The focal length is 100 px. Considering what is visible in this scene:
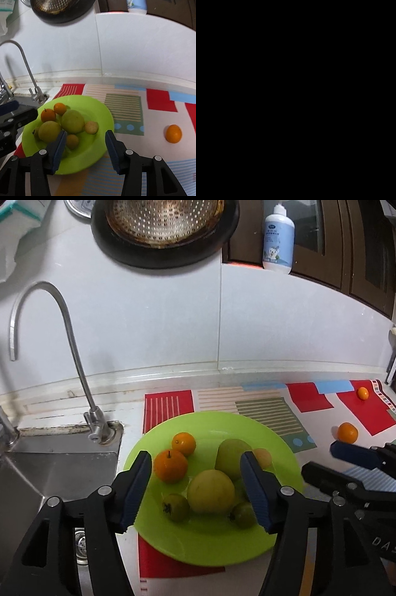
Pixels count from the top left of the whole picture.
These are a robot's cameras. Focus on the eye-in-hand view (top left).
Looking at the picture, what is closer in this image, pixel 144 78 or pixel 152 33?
pixel 152 33

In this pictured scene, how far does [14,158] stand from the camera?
0.166 feet

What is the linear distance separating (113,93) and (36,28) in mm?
363

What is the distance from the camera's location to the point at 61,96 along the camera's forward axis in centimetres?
31.9

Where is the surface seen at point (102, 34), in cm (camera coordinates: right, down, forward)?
(1.8, -18.5, 25.8)

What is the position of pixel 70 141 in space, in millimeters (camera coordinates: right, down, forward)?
(-50, 80, 171)

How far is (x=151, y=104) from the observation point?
0.27 m

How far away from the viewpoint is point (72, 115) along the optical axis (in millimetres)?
191

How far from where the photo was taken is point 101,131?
7.86 inches

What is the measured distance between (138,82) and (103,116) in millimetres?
173

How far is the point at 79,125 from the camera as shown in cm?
18.9

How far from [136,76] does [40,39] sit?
1.191ft

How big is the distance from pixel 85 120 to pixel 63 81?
0.691ft

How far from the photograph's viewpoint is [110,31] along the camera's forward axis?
0.25m

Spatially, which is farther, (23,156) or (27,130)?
(27,130)

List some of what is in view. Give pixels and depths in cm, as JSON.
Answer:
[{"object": "green plate", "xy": [101, 110], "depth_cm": 24.2}, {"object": "small tan fruit", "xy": [72, 141], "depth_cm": 17.2}]

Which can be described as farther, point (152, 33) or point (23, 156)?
point (152, 33)

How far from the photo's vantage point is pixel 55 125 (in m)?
0.18
